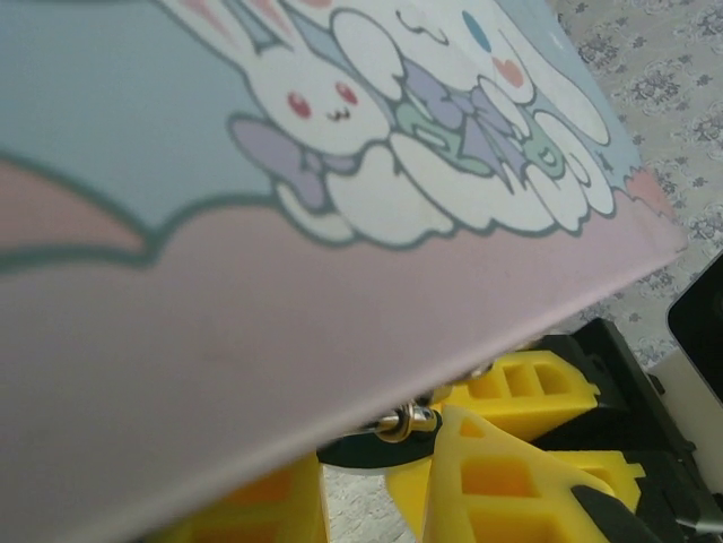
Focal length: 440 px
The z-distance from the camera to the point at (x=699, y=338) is 0.133 meters.
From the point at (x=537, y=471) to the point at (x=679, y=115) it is 0.617 meters.
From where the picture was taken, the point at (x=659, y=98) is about 0.535 meters away.
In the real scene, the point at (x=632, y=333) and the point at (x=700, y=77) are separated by 0.323 meters, point to point.
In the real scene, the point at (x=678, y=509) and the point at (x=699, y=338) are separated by 0.049 meters, point to point.
